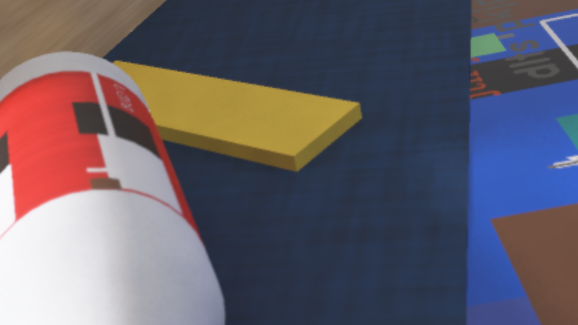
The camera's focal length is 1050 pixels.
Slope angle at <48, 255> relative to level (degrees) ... 27
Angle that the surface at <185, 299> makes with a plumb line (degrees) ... 28
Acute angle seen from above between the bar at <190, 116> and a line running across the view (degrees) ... 37
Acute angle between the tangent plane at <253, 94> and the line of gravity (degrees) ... 90
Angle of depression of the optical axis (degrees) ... 29
